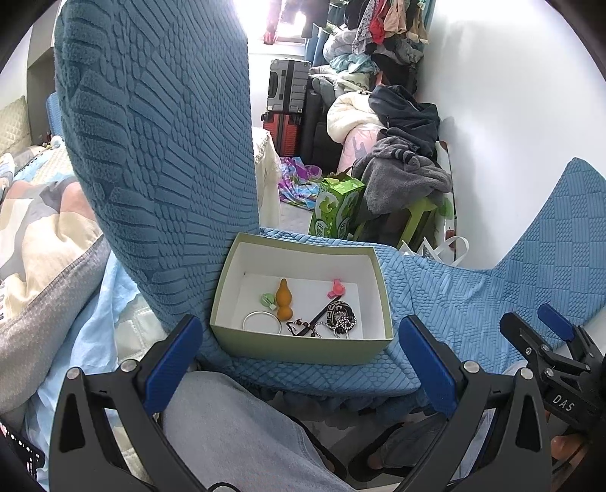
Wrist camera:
The estimated distance from the orange gourd charm at (284, 299) to the dark beaded pendant at (341, 320) is 10.9 cm.
Comparing how far the blue chair seat at (436, 303) and the pale green box at (303, 350) are from the camera, the nearer is the pale green box.
Of the pink clip at (335, 288) and the point at (383, 127), the one farther from the camera is the point at (383, 127).
